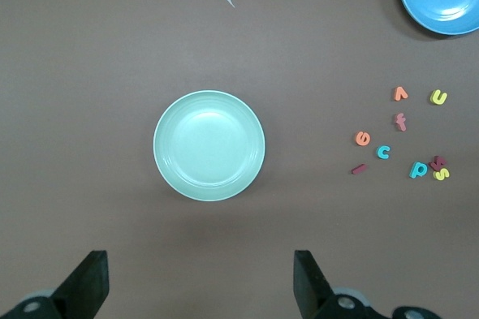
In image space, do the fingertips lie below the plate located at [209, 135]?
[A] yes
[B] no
A
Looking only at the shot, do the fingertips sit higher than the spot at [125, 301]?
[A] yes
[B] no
A
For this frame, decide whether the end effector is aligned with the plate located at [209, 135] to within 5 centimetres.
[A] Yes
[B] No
A
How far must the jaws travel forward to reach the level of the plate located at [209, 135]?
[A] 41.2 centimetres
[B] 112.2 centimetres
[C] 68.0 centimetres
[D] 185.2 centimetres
A
